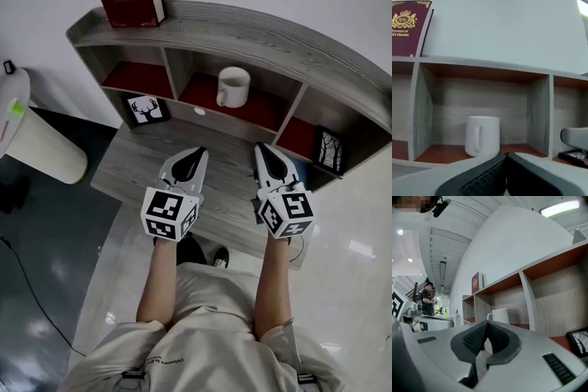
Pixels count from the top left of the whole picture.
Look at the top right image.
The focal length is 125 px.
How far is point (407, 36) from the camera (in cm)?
27.7
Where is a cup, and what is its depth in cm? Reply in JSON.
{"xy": [482, 135], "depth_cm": 26.6}
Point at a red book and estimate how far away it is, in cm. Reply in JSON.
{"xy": [402, 29], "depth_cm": 27.3}
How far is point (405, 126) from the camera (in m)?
0.299
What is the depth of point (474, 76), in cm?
34.5
